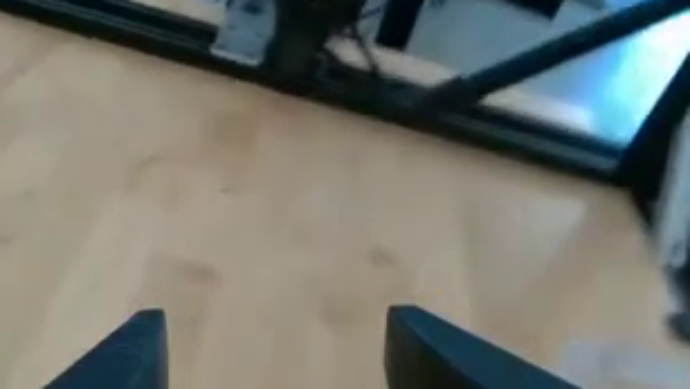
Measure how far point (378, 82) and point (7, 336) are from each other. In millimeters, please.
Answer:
Best guess: 483 mm.
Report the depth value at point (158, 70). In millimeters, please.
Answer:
Around 686 mm.
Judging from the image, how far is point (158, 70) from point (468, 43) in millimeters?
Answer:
Around 2241 mm, point to point.
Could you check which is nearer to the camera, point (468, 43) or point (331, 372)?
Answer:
The closer one is point (331, 372).
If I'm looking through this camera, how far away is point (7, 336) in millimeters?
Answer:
Maybe 391 mm.
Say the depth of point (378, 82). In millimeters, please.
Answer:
It's about 770 mm away.
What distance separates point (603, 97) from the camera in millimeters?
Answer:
Approximately 2558 mm.
